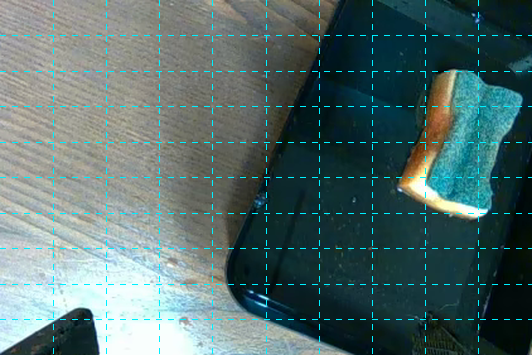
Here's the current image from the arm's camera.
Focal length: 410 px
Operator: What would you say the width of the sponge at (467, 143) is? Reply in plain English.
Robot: For the sponge at (467, 143), the width is 0.050 m.
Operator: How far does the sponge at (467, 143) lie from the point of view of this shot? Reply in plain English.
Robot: In this image, the depth of the sponge at (467, 143) is roughly 0.264 m.
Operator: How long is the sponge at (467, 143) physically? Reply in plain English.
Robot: The overall length of the sponge at (467, 143) works out to 0.091 m.
